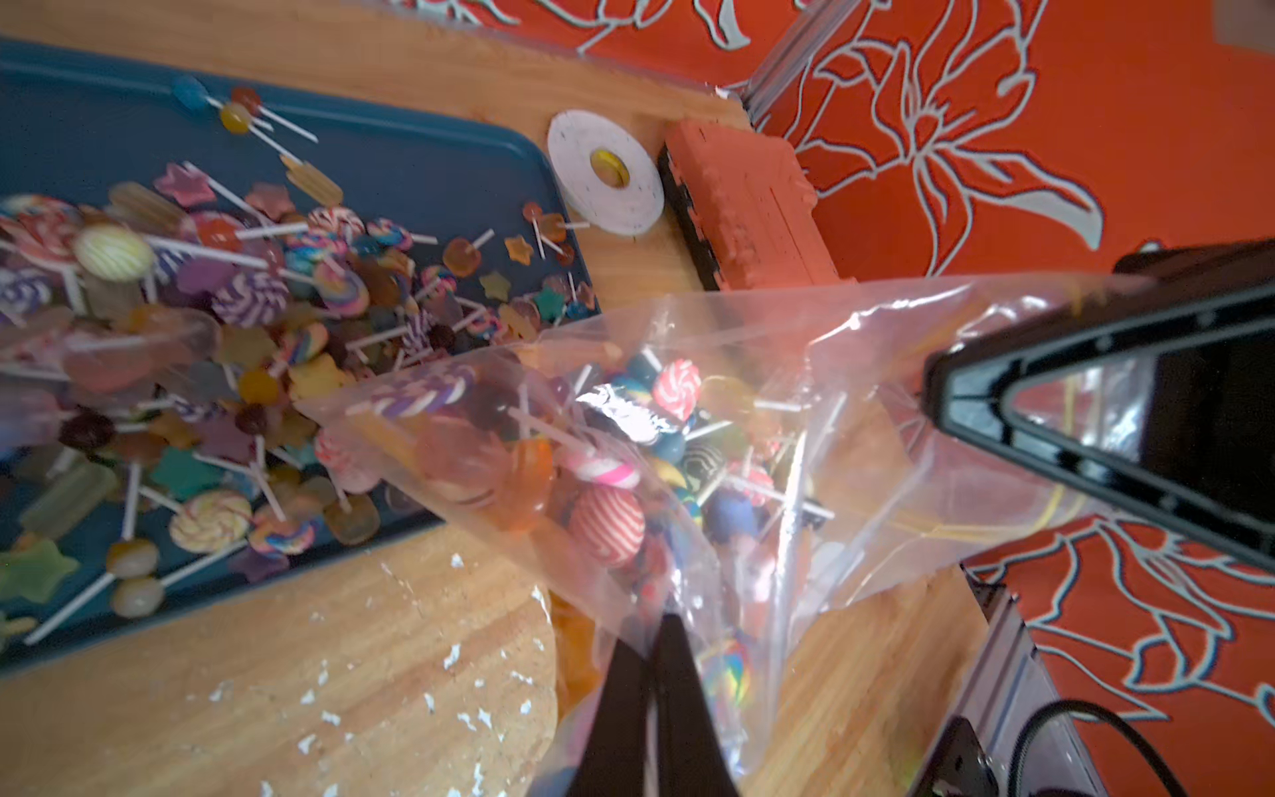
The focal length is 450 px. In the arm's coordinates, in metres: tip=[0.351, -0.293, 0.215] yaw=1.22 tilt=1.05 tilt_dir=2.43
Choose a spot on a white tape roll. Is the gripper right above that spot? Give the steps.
White tape roll: at (606, 173)
Where the gripper would land: (454, 634)
Offset right in the picture ≈ 0.068 m
Offset up in the picture ≈ 0.368 m
Picture right, in the arm's axes = (cos(yaw), sin(yaw)) = (cos(1.22), sin(1.22)) = (0.344, 0.939)
Picture up, in the arm's axes = (-sin(yaw), cos(yaw)) = (-0.939, 0.344)
Move = offset right × picture right + offset up × picture up = 0.068 × (0.344, 0.939) + 0.368 × (-0.939, 0.344) = (-0.322, 0.190) m
New position = tip + move = (0.351, -0.293) + (-0.322, 0.190) = (0.029, -0.103) m
Distance to move = √((-0.322)² + 0.190²) = 0.374 m
Lined up (within 0.02 m)? 0.374 ≥ 0.02, so no
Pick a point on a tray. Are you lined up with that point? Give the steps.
Tray: at (427, 186)
Where the gripper would land: (454, 634)
Offset right in the picture ≈ -0.071 m
Offset up in the picture ≈ 0.265 m
Picture right, in the arm's axes = (cos(yaw), sin(yaw)) = (cos(1.22), sin(1.22)) = (0.344, 0.939)
Picture up, in the arm's axes = (-sin(yaw), cos(yaw)) = (-0.939, 0.344)
Move = offset right × picture right + offset up × picture up = -0.071 × (0.344, 0.939) + 0.265 × (-0.939, 0.344) = (-0.273, 0.024) m
New position = tip + move = (0.351, -0.293) + (-0.273, 0.024) = (0.078, -0.269) m
Distance to move = √((-0.273)² + 0.024²) = 0.274 m
Lined up (within 0.02 m)? 0.274 ≥ 0.02, so no
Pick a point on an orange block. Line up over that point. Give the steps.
Orange block: at (746, 200)
Where the gripper would land: (454, 634)
Offset right in the picture ≈ 0.196 m
Offset up in the picture ≈ 0.359 m
Picture right, in the arm's axes = (cos(yaw), sin(yaw)) = (cos(1.22), sin(1.22)) = (0.344, 0.939)
Picture up, in the arm's axes = (-sin(yaw), cos(yaw)) = (-0.939, 0.344)
Move = offset right × picture right + offset up × picture up = 0.196 × (0.344, 0.939) + 0.359 × (-0.939, 0.344) = (-0.270, 0.308) m
New position = tip + move = (0.351, -0.293) + (-0.270, 0.308) = (0.081, 0.015) m
Distance to move = √((-0.270)² + 0.308²) = 0.410 m
Already lined up (within 0.02 m)? 0.410 ≥ 0.02, so no
